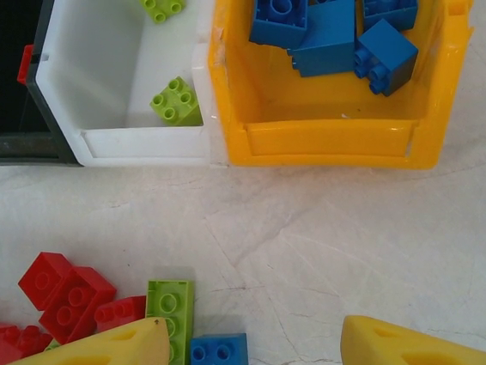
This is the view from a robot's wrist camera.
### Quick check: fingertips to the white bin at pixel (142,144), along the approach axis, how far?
The white bin at pixel (142,144) is 0.154 m ahead.

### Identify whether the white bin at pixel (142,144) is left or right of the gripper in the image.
It's left for the white bin at pixel (142,144).

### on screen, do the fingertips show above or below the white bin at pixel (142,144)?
In the photo, the fingertips are below the white bin at pixel (142,144).

